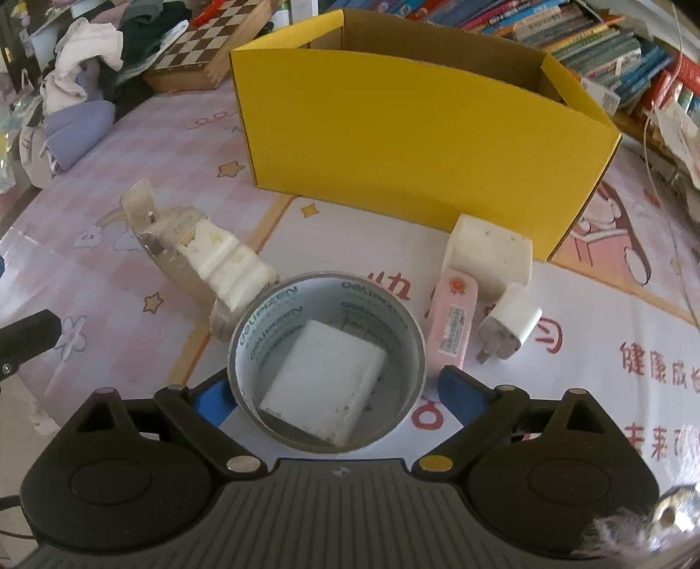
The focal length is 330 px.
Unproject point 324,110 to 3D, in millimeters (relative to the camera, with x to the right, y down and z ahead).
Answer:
(-9, -109, 174)

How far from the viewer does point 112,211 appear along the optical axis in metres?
0.248

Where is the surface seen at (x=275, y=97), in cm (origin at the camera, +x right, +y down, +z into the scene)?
(-4.0, -12.1, 17.5)

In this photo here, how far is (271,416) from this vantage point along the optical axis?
0.118m

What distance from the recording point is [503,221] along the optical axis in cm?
19.7

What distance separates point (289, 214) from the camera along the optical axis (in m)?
0.235

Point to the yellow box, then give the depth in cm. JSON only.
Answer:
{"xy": [416, 145], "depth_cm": 17.5}

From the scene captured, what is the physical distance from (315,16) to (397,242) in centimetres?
23.2

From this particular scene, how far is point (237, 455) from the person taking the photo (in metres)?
0.057

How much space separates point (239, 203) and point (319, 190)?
6.5 cm

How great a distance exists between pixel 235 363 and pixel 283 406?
0.079 feet

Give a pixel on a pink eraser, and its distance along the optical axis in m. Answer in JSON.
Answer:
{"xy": [453, 324], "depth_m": 0.164}

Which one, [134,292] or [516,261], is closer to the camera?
[516,261]

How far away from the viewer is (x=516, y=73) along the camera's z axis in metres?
0.255

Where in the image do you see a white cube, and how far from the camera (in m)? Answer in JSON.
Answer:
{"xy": [489, 254], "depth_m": 0.180}

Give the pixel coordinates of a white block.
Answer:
(323,381)

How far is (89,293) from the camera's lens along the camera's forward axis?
0.198 metres

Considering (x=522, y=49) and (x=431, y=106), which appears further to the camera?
(x=522, y=49)

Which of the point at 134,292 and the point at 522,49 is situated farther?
the point at 522,49

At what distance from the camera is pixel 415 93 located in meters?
0.147

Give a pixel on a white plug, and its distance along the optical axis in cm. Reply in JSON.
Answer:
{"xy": [509, 326], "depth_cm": 15.6}

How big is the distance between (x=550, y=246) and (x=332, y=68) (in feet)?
0.609
